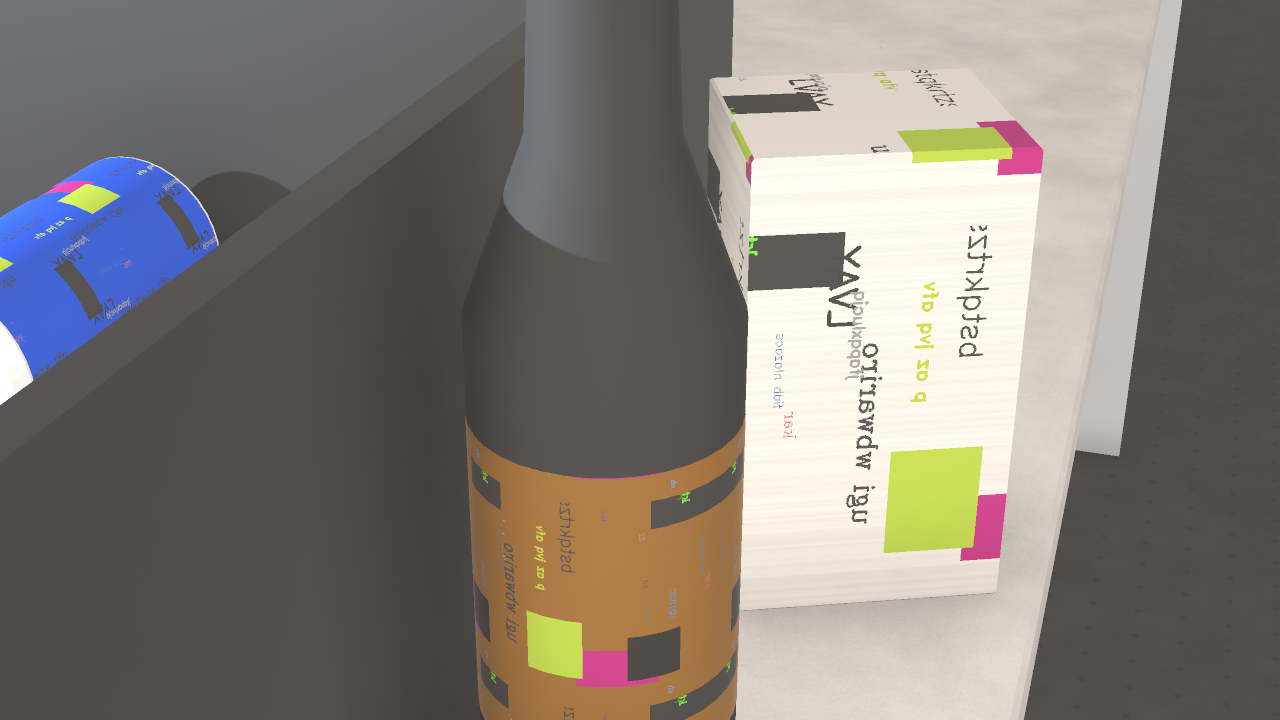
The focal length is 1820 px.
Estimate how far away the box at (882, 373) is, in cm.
52.4
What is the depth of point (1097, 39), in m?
1.03
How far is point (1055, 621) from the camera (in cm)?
176.8
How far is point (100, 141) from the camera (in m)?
0.70
